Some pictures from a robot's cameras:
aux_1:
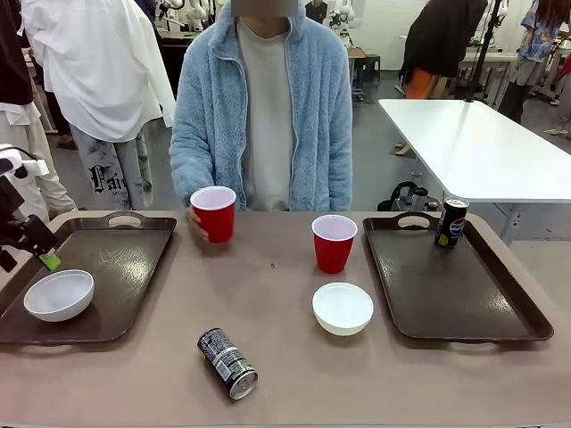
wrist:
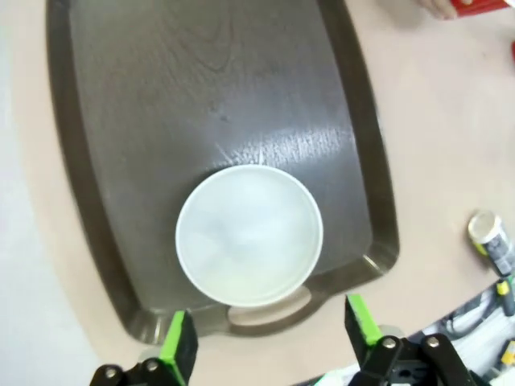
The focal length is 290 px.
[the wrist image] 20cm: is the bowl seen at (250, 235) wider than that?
No
